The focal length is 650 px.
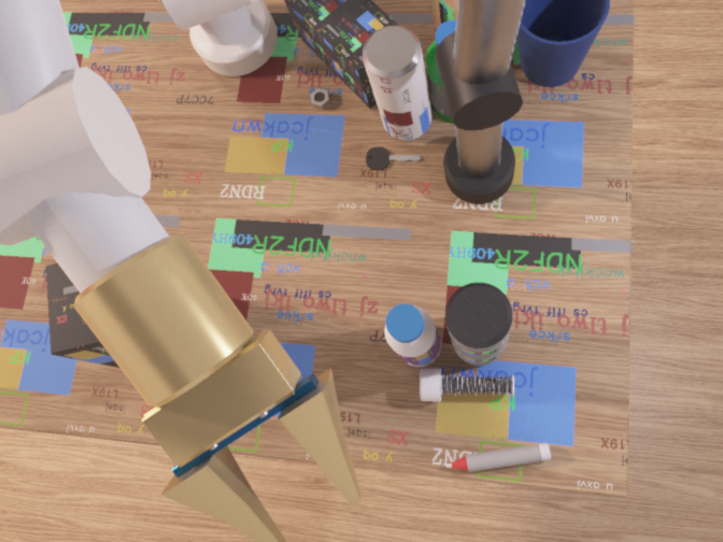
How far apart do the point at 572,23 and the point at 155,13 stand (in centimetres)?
48.9

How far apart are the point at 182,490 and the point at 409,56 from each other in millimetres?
399

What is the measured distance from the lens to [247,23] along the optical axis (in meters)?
0.719

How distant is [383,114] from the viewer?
655 mm

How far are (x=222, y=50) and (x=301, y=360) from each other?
354mm

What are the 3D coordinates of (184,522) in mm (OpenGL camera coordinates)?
(-350, -499, -1311)

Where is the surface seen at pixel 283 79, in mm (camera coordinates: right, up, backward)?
(-88, 218, -744)

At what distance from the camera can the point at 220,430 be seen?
0.359 m

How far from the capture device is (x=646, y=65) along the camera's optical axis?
1.375 metres

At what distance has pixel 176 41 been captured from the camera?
78.3 centimetres

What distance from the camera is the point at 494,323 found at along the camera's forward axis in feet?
1.641

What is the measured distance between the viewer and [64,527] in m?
1.352

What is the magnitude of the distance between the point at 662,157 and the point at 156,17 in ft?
3.336

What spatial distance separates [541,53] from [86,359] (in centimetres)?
49.0

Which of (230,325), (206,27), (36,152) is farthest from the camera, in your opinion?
(206,27)

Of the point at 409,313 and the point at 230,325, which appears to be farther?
the point at 409,313

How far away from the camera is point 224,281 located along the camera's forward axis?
69.5 centimetres

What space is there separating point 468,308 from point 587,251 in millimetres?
196

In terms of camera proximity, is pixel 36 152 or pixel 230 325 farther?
pixel 230 325

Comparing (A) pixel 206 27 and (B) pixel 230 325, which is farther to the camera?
(A) pixel 206 27

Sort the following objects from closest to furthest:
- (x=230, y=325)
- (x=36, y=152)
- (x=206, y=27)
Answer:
(x=36, y=152) → (x=230, y=325) → (x=206, y=27)

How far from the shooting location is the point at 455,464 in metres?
0.597

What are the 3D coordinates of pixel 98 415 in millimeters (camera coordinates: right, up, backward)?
(-270, -149, -683)
